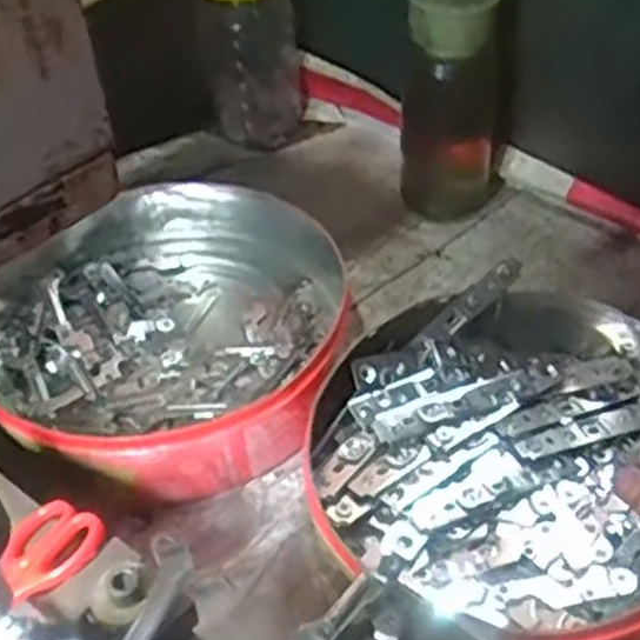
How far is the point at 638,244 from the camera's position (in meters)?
0.70

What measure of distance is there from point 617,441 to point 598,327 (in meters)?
0.08

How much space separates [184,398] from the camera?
0.60m

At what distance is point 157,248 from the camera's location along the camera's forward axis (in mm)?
708

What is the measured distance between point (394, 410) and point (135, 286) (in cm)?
24.5

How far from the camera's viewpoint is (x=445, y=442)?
0.53 m

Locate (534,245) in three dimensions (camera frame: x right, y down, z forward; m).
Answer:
(0.170, -0.059, 0.707)

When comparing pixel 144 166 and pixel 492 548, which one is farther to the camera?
pixel 144 166

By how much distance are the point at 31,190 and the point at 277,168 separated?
64.4 centimetres

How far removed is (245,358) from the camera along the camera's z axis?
0.62 meters

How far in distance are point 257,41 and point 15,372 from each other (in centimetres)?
38.4

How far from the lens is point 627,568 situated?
18.76 inches

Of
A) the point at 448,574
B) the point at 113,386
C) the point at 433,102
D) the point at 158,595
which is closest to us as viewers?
the point at 158,595

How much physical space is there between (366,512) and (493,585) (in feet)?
0.27

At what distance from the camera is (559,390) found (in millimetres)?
581

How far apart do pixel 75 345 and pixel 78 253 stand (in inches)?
3.61

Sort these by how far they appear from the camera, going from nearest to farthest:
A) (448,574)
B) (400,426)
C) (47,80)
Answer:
(47,80), (448,574), (400,426)

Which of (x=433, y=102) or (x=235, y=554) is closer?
(x=235, y=554)

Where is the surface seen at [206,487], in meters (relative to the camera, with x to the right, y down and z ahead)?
(-0.068, 0.101, 0.540)

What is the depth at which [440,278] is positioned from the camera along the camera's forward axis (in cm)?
67.9

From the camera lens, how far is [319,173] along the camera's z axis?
79.9 cm

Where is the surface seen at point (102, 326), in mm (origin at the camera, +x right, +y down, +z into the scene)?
(-155, 5, 647)

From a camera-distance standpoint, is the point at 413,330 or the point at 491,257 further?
the point at 491,257
